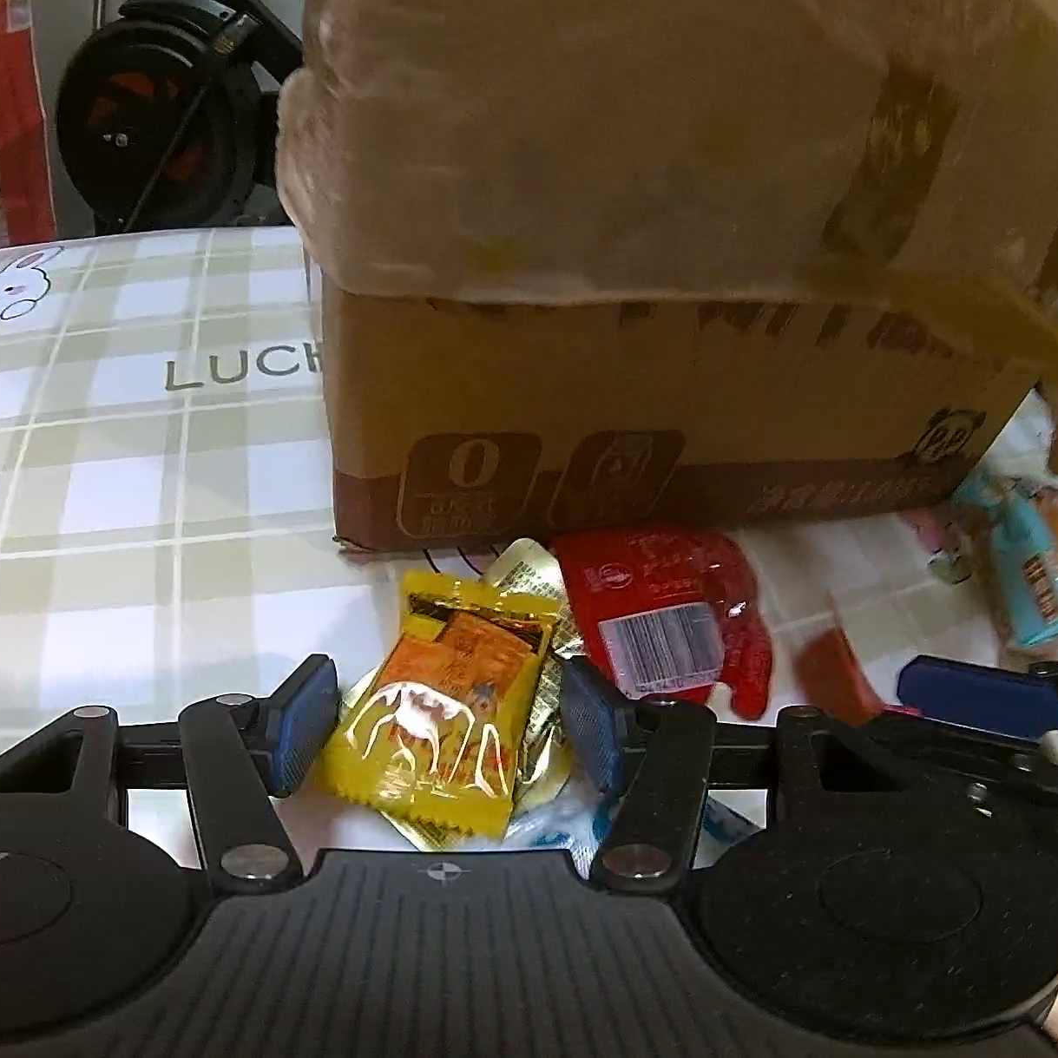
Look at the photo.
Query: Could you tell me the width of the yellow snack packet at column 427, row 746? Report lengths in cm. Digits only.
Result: 3.5
